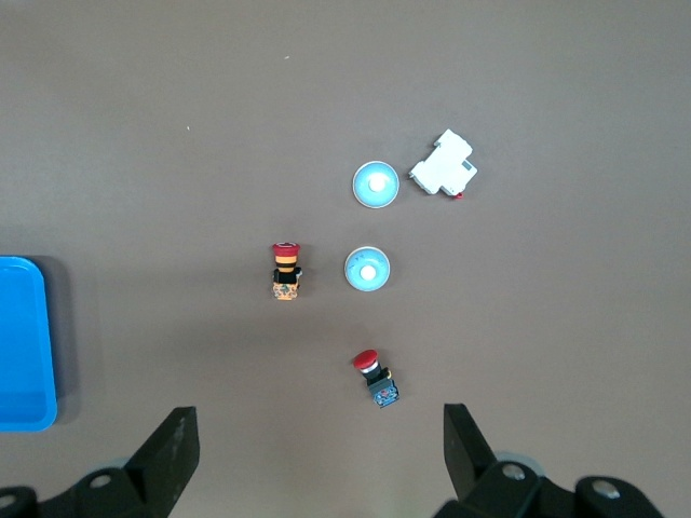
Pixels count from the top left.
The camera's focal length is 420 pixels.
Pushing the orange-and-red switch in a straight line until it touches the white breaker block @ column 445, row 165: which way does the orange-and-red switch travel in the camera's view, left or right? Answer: Right
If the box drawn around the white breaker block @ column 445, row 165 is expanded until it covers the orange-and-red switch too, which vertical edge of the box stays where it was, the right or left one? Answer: Right
